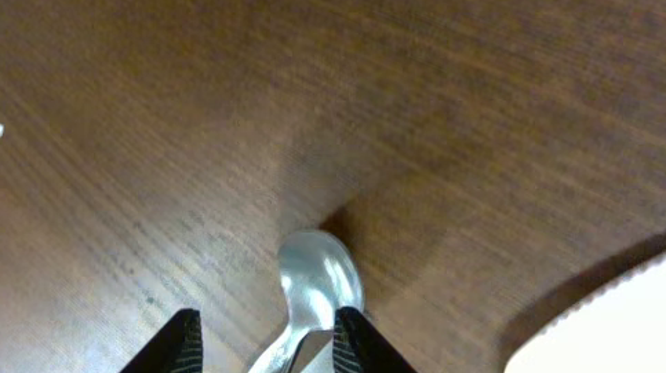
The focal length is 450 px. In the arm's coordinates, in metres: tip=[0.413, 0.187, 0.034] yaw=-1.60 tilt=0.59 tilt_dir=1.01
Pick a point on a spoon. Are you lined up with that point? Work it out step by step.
Spoon: at (320, 282)
Where the gripper would land: (326, 279)
Error right in the image ≈ -0.002 m
Error up in the image ≈ -0.001 m
Image right, in the arm's axes = (cos(yaw), sin(yaw)) = (cos(-1.60), sin(-1.60)) = (-0.029, -1.000)
Image up, in the arm's axes = (-sin(yaw), cos(yaw)) = (1.000, -0.029)
Move = error right · image right + error up · image up = -0.002 · (-0.029, -1.000) + (-0.001) · (1.000, -0.029) = (-0.001, 0.002) m
New position = tip + move = (0.413, 0.187) + (-0.001, 0.002) = (0.412, 0.189) m
Distance to move = √((-0.001)² + 0.002²) = 0.002 m
Lined up (within 0.02 m)? 0.002 < 0.02, so yes
